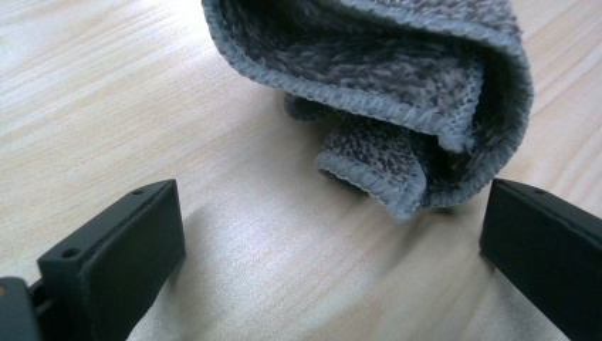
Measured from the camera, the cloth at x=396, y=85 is 7.6 cm away.
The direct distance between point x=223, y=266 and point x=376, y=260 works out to 4.9 cm.
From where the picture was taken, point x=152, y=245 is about 7.2 cm away.
